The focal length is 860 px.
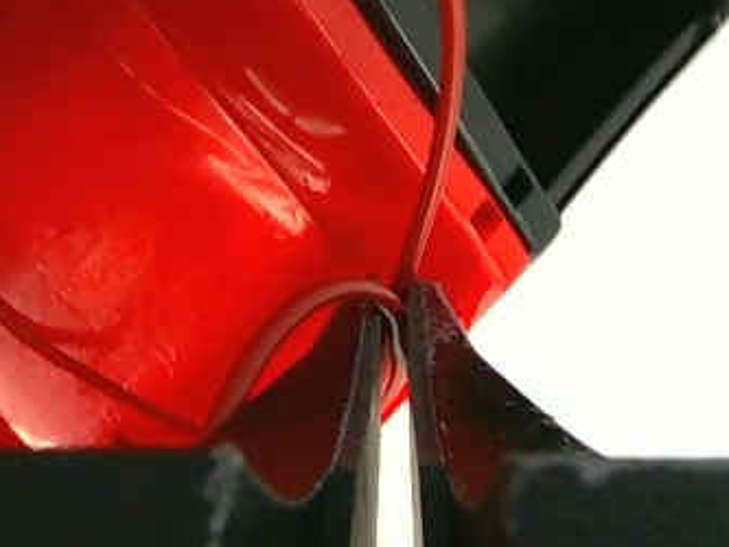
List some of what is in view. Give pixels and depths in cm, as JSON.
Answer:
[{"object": "red bin", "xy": [139, 165], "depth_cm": 21.3}]

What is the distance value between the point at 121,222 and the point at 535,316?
0.16m

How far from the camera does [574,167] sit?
231mm

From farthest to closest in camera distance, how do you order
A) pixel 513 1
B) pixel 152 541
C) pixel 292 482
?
pixel 513 1
pixel 292 482
pixel 152 541

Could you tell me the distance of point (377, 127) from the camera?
16.8 centimetres

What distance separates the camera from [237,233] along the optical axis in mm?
231

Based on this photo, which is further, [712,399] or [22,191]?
[712,399]

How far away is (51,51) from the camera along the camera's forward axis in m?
0.20

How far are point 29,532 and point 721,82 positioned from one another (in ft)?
1.16

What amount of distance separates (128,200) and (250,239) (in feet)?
0.12

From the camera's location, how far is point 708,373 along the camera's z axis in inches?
14.72

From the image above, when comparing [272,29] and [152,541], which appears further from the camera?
[272,29]

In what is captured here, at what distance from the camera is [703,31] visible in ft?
0.80

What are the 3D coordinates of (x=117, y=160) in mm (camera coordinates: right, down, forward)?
(-60, -28, 211)

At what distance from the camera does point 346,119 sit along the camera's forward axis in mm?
175

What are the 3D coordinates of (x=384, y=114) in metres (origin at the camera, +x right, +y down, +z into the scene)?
(0.004, -0.030, 0.163)

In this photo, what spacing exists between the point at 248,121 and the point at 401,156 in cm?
6.0

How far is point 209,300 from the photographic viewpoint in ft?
0.76
